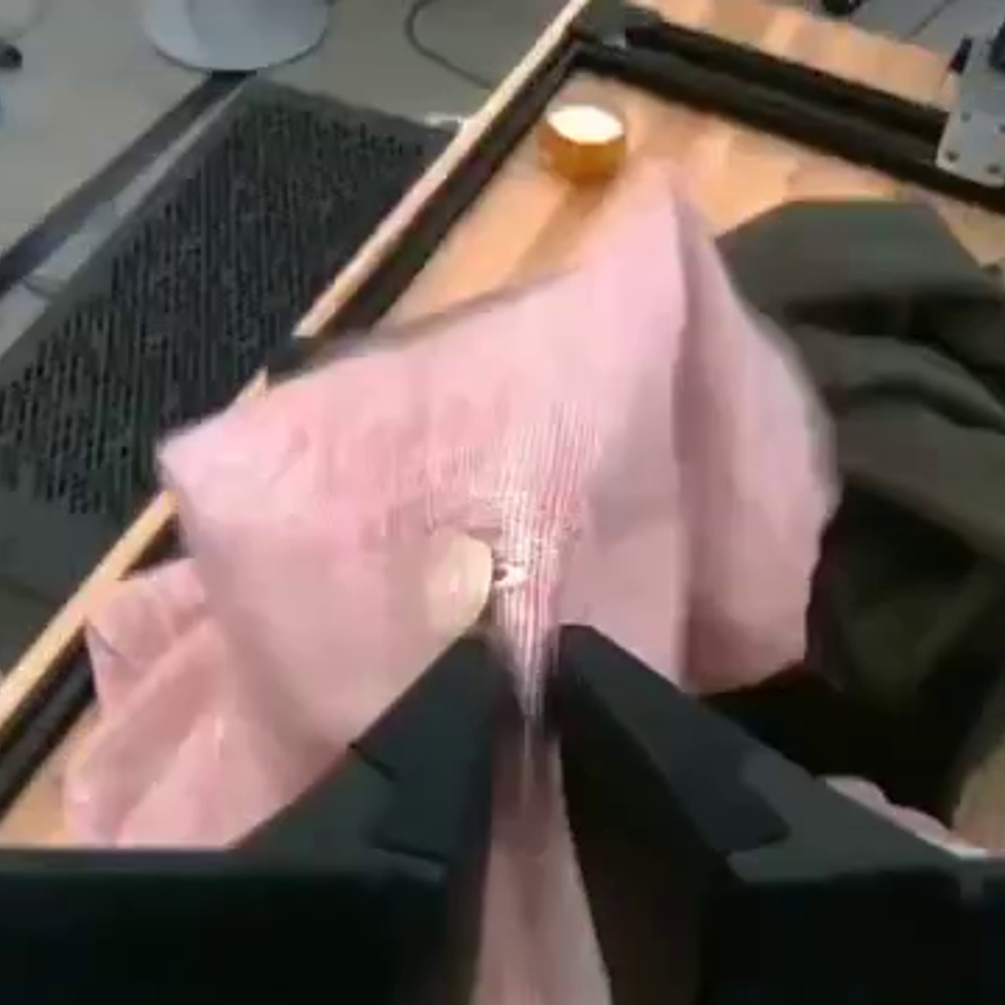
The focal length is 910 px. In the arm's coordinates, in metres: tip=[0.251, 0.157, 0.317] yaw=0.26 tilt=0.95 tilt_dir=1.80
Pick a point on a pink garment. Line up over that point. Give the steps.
Pink garment: pixel (579, 428)
Going straight down, the gripper lands: below the picture
Gap right in the picture ~ 0.007 m
Gap up in the picture ~ 0.039 m
Picture right, in the arm's axes = (cos(yaw), sin(yaw)) = (cos(0.26), sin(0.26)) = (0.966, 0.257)
Picture up, in the arm's axes = (-sin(yaw), cos(yaw)) = (-0.257, 0.966)
Move = gap right * picture right + gap up * picture up = 0.007 * (0.966, 0.257) + 0.039 * (-0.257, 0.966) = (-0.003, 0.039) m
New position = tip + move = (0.251, 0.157) + (-0.003, 0.039) = (0.248, 0.196) m
Distance to move = sqrt((-0.003)**2 + 0.039**2) = 0.039 m
Lined up to begin with (within 0.02 m)? 0.039 >= 0.02, so no
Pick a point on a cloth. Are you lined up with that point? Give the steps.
Cloth: pixel (953, 367)
Going straight down, the gripper lands: below the picture
Gap right in the picture ~ 0.243 m
Gap up in the picture ~ 0.262 m
Picture right, in the arm's axes = (cos(yaw), sin(yaw)) = (cos(0.26), sin(0.26)) = (0.966, 0.257)
Picture up, in the arm's axes = (-sin(yaw), cos(yaw)) = (-0.257, 0.966)
Move = gap right * picture right + gap up * picture up = 0.243 * (0.966, 0.257) + 0.262 * (-0.257, 0.966) = (0.167, 0.316) m
New position = tip + move = (0.251, 0.157) + (0.167, 0.316) = (0.418, 0.473) m
Distance to move = sqrt(0.167**2 + 0.316**2) = 0.357 m
Lined up (within 0.02 m)? 0.357 >= 0.02, so no
